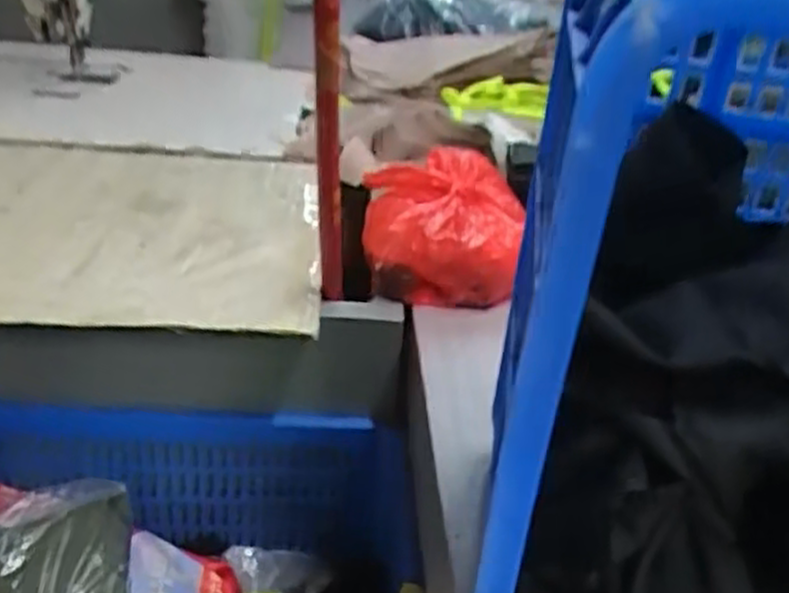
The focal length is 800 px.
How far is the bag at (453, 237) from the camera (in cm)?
95.1
